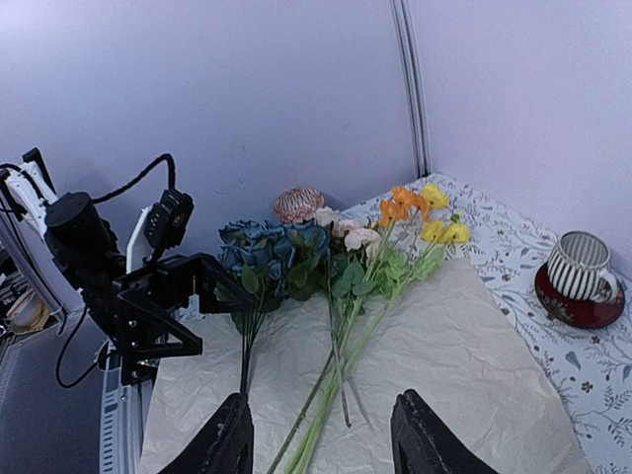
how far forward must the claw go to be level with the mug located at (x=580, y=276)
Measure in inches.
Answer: 9.5 inches.
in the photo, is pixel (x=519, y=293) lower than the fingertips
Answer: No.
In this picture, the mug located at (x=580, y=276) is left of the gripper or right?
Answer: Right.
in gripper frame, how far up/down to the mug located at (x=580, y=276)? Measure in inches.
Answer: Down 4.7 inches.
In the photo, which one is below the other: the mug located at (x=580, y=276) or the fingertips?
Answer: The fingertips.
